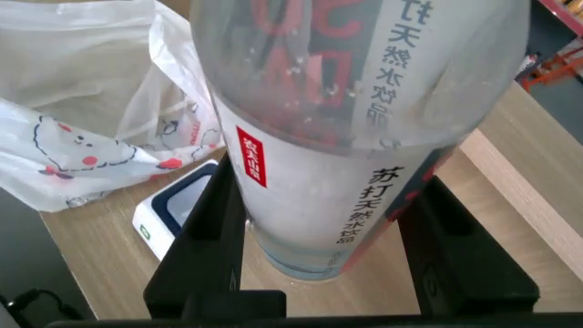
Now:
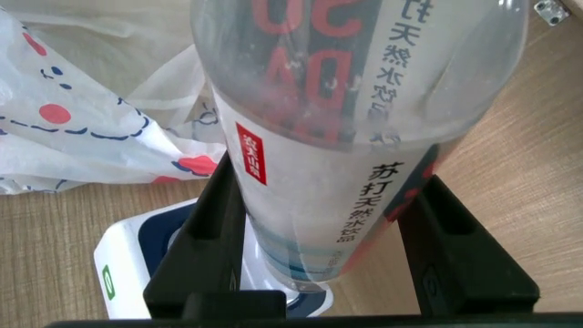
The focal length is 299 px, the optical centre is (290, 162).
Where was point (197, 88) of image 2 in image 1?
[155, 111]
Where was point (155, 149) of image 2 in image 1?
[144, 162]
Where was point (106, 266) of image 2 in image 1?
[141, 225]
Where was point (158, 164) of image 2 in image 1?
[148, 169]
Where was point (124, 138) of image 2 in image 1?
[126, 161]
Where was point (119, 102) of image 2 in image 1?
[117, 143]
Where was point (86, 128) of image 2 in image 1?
[105, 163]
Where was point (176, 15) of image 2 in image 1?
[124, 63]
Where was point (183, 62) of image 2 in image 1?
[141, 96]
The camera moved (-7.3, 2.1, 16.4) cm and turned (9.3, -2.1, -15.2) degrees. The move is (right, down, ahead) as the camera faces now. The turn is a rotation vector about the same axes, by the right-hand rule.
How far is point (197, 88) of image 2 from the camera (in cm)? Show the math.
Same point in image 1: (155, 111)
Lens distortion: small
Corrected for the turn = (155, 111) rotated by (-9.3, 2.1, 15.2) degrees = (182, 129)
Shift in y = 129 - 88 = 41 px
Pixels from centre = 129 - 162 = -33 px
Depth = (focal length × move down - pixels from centre × move ahead) / shift = (299 × 2.1 - (-33) × 16.4) / 41 = (627.9 - (-541.2)) / 41 = 1169.1 / 41 = 28.5 cm
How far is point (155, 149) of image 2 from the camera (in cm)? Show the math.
Same point in image 1: (144, 162)
Lens distortion: small
Corrected for the turn = (144, 162) rotated by (-9.3, 2.1, 15.2) degrees = (156, 173)
Shift in y = 173 - 149 = 24 px
Pixels from centre = 173 - 162 = 11 px
Depth = (focal length × move down - pixels from centre × move ahead) / shift = (299 × 2.1 - 11 × 16.4) / 24 = (627.9 - 180.4) / 24 = 447.5 / 24 = 18.6 cm
